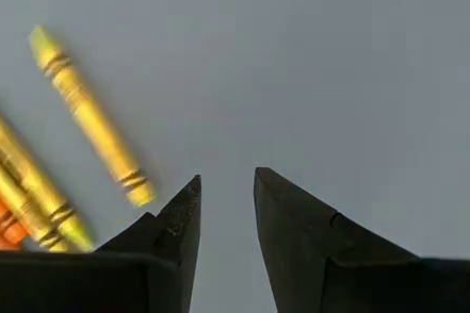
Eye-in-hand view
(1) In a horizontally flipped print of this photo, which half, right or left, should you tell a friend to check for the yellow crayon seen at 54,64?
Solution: right
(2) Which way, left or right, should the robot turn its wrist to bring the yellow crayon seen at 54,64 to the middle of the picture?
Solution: left
